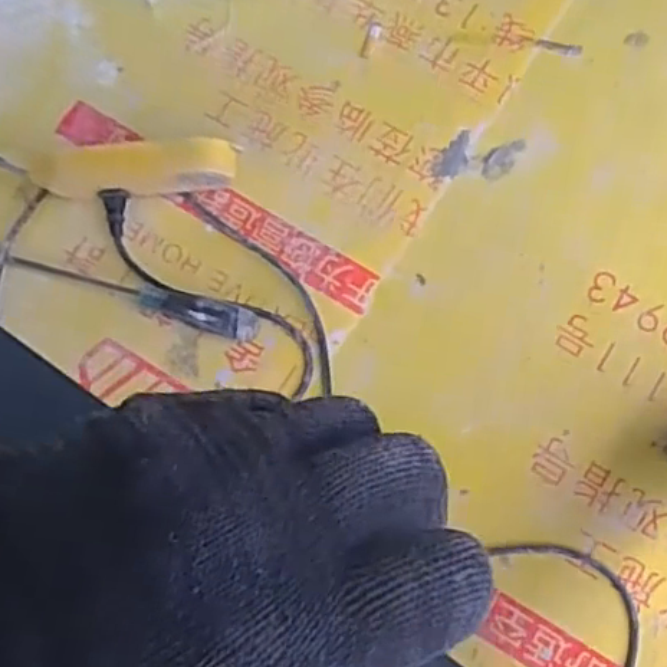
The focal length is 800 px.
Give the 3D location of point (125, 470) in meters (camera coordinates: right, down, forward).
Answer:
(-0.043, 0.031, 0.182)

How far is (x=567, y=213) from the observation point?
0.778 m

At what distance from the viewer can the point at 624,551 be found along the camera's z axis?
2.194 ft

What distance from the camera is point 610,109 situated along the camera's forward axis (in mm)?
800

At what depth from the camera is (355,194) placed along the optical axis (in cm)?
83.0

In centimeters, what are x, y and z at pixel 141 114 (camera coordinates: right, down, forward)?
(-18.2, -21.4, 89.3)

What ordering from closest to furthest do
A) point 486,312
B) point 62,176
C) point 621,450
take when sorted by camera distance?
point 621,450 < point 486,312 < point 62,176

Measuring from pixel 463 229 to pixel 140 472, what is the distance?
25.63 inches

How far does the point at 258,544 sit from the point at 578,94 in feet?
2.475

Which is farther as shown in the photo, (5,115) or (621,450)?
(5,115)

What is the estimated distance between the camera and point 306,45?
0.886m

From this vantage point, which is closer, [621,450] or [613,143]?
[621,450]

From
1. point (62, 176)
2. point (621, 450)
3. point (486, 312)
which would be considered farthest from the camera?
point (62, 176)

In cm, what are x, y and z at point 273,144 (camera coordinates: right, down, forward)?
(-5.1, -18.5, 86.3)

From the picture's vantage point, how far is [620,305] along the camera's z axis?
0.744 m

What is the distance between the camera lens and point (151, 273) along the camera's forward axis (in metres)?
0.846

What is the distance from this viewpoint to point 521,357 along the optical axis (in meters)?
0.751

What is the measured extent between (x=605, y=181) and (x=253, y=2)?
412 millimetres

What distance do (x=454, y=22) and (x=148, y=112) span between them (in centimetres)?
32.7

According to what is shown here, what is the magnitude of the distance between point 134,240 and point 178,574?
72.3cm

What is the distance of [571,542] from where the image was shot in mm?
684

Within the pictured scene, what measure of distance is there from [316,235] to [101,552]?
2.215ft
